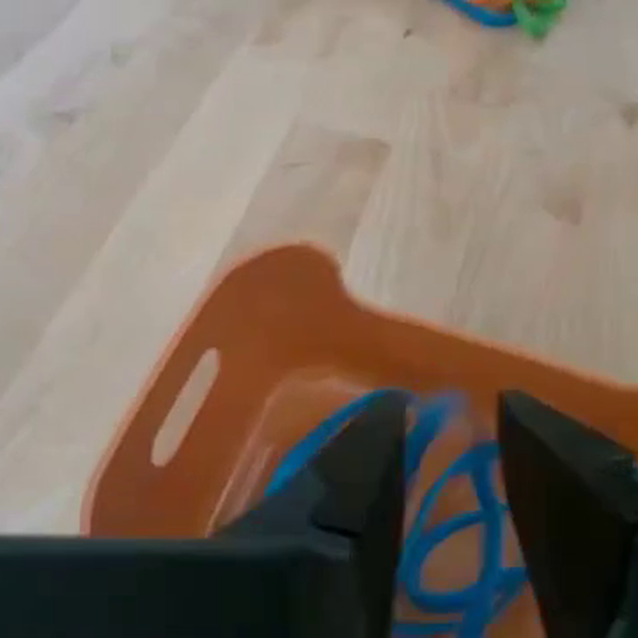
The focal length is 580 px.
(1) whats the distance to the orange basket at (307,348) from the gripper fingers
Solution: 0.090m.
